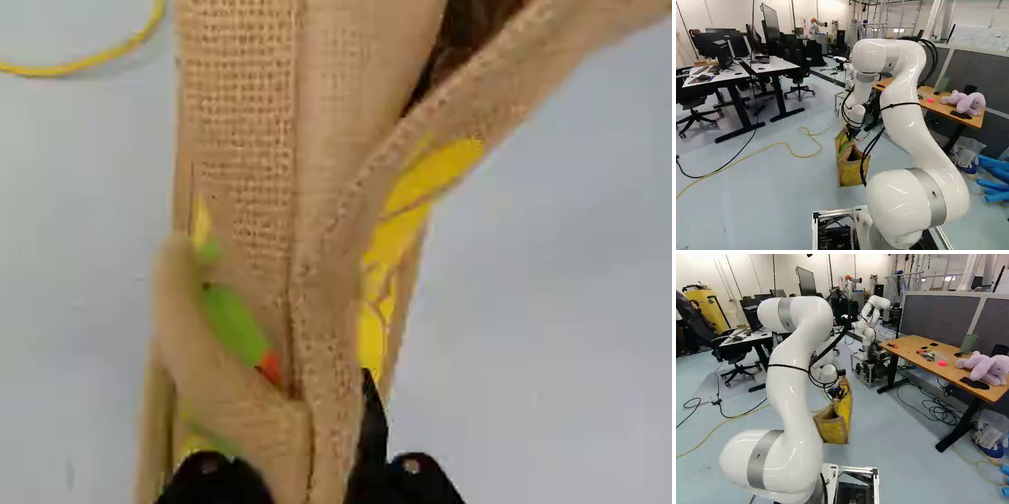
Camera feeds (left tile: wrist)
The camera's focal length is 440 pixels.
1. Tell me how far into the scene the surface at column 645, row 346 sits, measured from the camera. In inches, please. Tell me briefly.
Somewhere near 29.3 inches.
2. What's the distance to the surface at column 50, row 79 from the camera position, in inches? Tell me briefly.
Approximately 25.1 inches.
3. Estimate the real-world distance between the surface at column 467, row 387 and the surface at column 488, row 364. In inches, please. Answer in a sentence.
It's about 2.0 inches.
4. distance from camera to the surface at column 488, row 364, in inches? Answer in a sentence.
Its depth is about 28.1 inches.
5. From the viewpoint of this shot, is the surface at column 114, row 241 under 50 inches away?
yep
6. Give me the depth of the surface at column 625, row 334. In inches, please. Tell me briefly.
29.1 inches, roughly.
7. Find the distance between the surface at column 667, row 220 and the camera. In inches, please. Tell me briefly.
About 29.4 inches.
